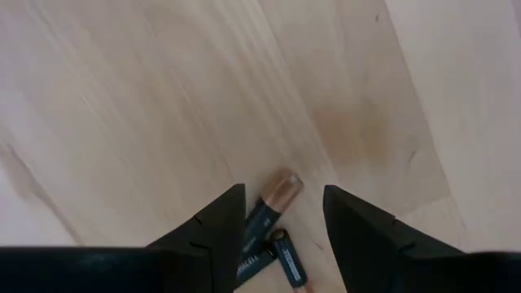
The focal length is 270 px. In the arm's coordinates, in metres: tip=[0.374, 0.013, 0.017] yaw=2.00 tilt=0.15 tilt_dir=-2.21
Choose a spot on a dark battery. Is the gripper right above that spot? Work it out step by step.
Dark battery: pixel (259, 260)
Going straight down, the gripper lands at: (287, 178)
Error right in the picture ≈ -0.012 m
Error up in the picture ≈ -0.044 m
Picture right, in the arm's axes = (cos(yaw), sin(yaw)) = (cos(2.00), sin(2.00)) = (-0.416, 0.909)
Picture up, in the arm's axes = (-sin(yaw), cos(yaw)) = (-0.909, -0.416)
Move = error right × picture right + error up × picture up = -0.012 × (-0.416, 0.909) + (-0.044) × (-0.909, -0.416) = (0.045, 0.007) m
Goal = tip + move = (0.374, 0.013) + (0.045, 0.007) = (0.419, 0.020) m
Length of the move = √(0.045² + 0.007²) = 0.046 m
Lined up (within 0.02 m)? 0.046 ≥ 0.02, so no
